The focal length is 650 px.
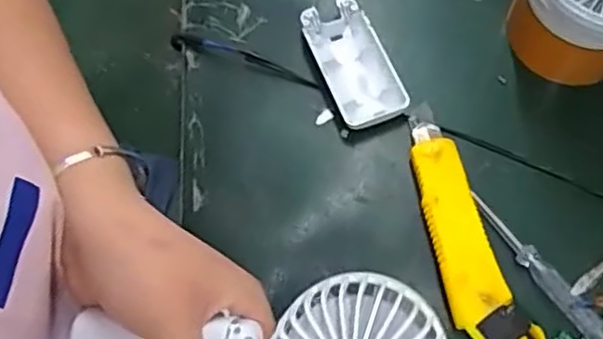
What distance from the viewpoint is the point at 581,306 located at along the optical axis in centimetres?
36.4

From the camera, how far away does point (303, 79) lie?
1.444 ft

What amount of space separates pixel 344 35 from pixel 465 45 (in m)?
0.091

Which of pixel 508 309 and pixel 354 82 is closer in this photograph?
pixel 508 309

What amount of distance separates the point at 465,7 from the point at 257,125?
0.579 feet

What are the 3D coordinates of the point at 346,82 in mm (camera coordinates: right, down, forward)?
(30, -59, 434)

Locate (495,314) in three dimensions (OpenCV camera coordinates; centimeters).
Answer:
(10.9, 8.2, 35.6)

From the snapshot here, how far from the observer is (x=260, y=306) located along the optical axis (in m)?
0.336

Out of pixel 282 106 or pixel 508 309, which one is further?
pixel 282 106

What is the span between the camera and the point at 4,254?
291mm

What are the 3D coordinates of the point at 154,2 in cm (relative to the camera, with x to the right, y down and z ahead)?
(-30.2, -34.9, 139.3)

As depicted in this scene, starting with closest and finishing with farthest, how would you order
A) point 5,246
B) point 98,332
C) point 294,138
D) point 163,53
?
point 5,246 < point 98,332 < point 294,138 < point 163,53

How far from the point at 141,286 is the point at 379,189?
16.0 centimetres

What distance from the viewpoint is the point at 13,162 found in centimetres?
30.3

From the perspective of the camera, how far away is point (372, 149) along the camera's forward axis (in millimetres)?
424

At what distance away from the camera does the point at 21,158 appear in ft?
1.015

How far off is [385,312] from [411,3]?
0.841 ft

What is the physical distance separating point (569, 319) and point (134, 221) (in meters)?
0.246

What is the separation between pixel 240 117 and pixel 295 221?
0.272 feet

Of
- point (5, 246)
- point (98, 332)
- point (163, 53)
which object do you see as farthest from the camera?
point (163, 53)

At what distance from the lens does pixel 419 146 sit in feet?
1.329

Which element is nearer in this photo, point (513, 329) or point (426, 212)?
point (513, 329)

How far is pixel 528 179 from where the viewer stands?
413 mm
